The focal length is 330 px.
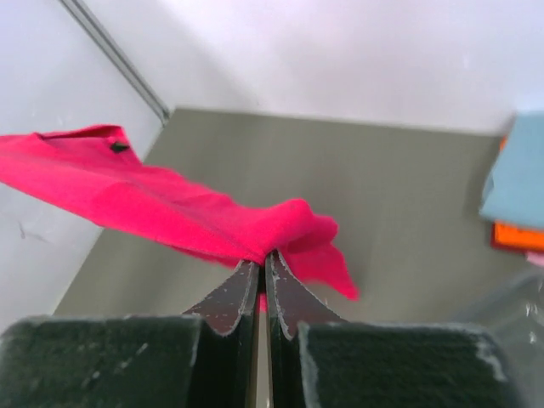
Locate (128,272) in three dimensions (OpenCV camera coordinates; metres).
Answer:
(-0.320, 0.147, 0.742)

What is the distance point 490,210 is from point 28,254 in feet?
3.071

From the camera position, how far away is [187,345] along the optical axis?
0.032m

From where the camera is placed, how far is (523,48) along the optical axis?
477 mm

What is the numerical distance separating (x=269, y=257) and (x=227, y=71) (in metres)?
0.716

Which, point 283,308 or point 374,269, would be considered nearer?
point 283,308

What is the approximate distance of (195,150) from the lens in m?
0.865

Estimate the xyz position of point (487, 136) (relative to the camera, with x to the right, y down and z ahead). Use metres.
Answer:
(0.418, -0.137, 0.640)

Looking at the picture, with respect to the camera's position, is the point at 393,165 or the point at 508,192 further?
the point at 393,165

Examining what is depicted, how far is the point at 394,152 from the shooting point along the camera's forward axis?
68.5 cm

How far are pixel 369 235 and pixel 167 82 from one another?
650 mm

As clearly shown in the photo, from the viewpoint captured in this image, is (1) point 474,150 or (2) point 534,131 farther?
(1) point 474,150

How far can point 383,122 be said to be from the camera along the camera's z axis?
0.718 m

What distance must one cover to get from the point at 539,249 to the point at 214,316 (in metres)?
0.585

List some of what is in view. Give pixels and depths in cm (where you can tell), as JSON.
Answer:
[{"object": "red cloth", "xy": [171, 208]}, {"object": "blue-grey t-shirt", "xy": [518, 182], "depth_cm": 49.1}]

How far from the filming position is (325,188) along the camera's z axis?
69.3 cm

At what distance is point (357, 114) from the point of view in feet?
2.376

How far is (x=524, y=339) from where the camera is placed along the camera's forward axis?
1.533ft
